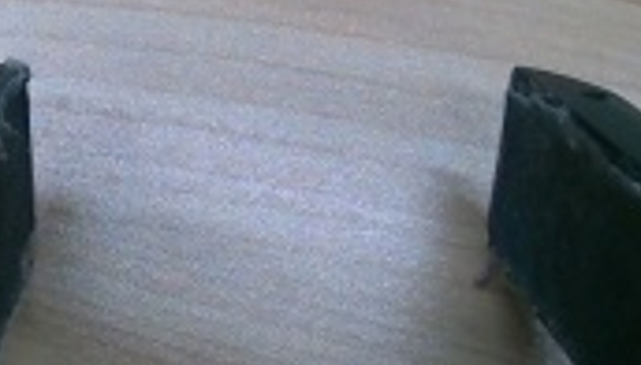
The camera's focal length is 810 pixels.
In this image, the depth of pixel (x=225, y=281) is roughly 10.5cm.
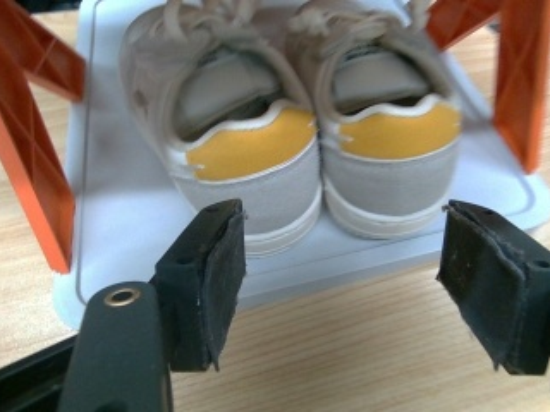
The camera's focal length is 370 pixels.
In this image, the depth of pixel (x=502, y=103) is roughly 19.7cm.
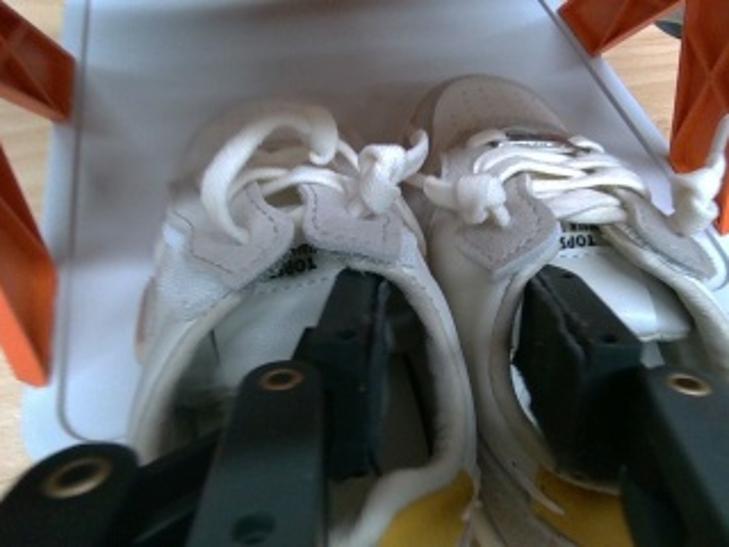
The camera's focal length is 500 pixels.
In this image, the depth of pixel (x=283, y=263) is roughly 10.0cm.
